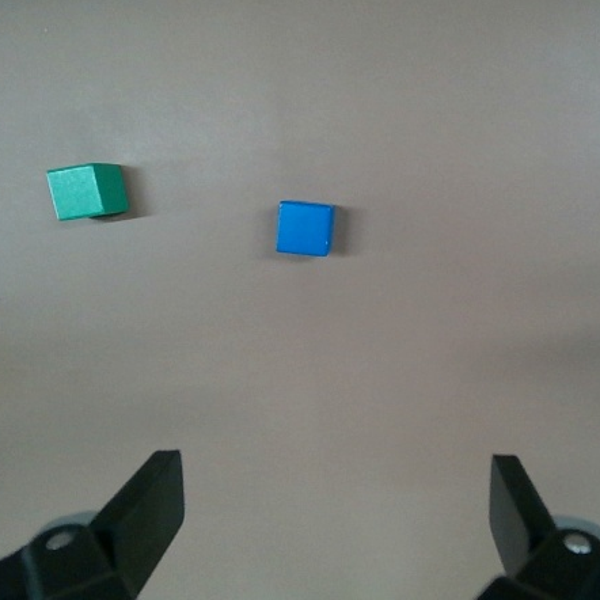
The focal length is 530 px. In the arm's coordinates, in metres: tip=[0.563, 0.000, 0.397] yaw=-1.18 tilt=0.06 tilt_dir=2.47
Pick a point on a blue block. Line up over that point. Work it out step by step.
Blue block: pixel (306, 223)
Spot straight below the gripper: (381, 278)
Error right in the image ≈ -0.070 m
Error up in the image ≈ 0.061 m
Image right, in the arm's axes = (cos(yaw), sin(yaw)) = (cos(-1.18), sin(-1.18)) = (0.381, -0.925)
Image up, in the arm's axes = (-sin(yaw), cos(yaw)) = (0.925, 0.381)
Move = error right × image right + error up × image up = -0.070 × (0.381, -0.925) + 0.061 × (0.925, 0.381) = (0.030, 0.088) m
Goal = tip + move = (0.563, 0.000) + (0.030, 0.088) = (0.593, 0.088) m
Distance to move = √(0.030² + 0.088²) = 0.093 m
Lined up before the move (within 0.02 m)? 0.093 ≥ 0.02, so no
